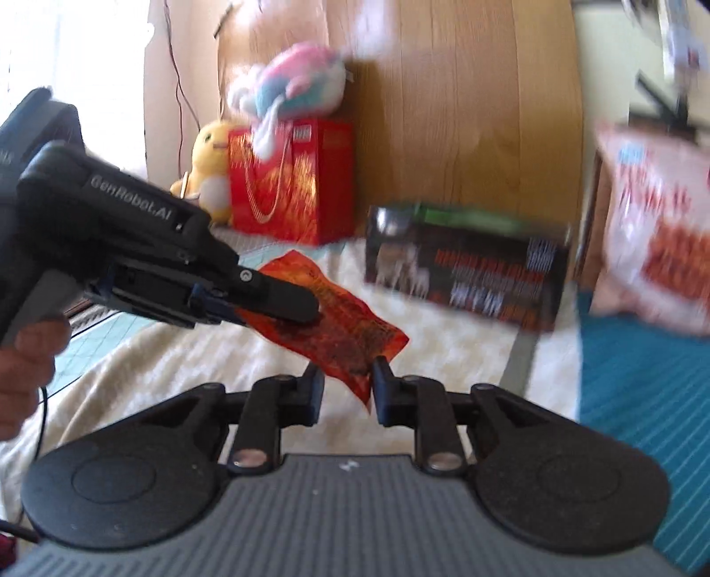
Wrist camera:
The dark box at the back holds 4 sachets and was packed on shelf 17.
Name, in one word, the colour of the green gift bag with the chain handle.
Red
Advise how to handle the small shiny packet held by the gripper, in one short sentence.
Grip it gently by its edge so the thin wrapper doesn't tear.
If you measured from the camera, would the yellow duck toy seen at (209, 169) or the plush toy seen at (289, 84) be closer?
the plush toy
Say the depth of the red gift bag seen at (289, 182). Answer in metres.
~0.480 meters
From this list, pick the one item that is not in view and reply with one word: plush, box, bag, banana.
Banana
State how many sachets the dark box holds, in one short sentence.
The dark box holds 4 sachets.
